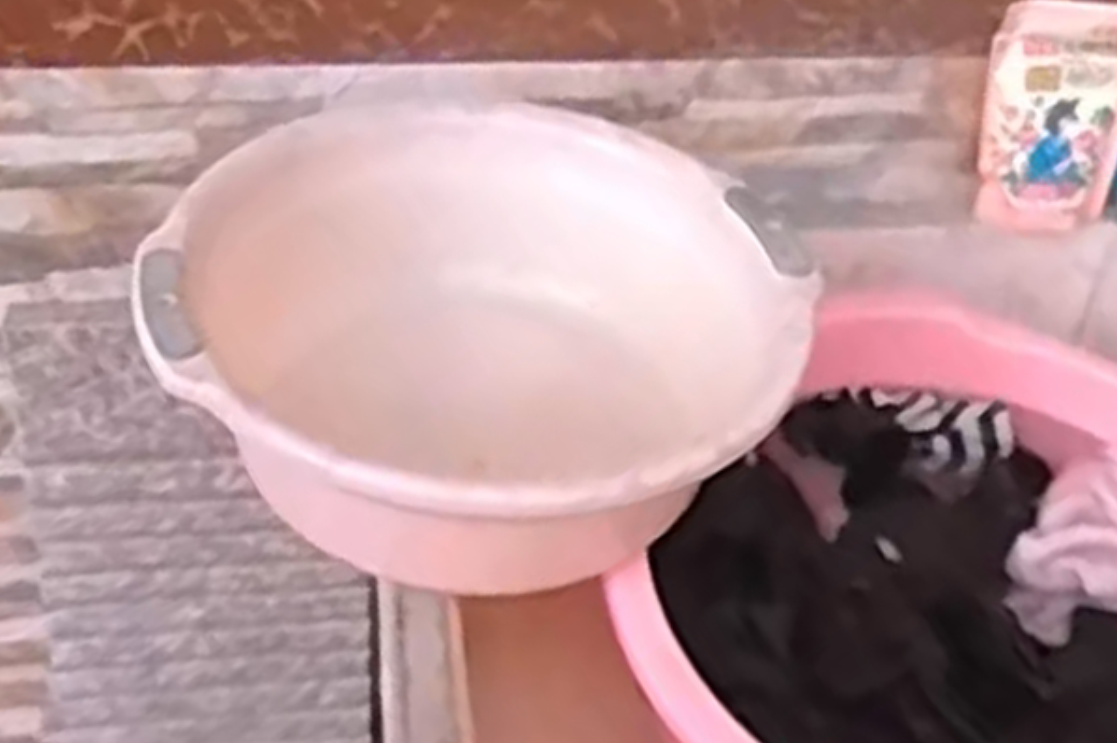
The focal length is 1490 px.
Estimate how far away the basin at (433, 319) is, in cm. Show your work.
Endpoints: (134, 328), (814, 328)
Actual size ~ 37.0 cm
Size in pixels = 814 - 134 = 680 px
Distance from the camera = focal length * actual size / size in pixels = 1490 * 37.0 / 680 = 81.1 cm
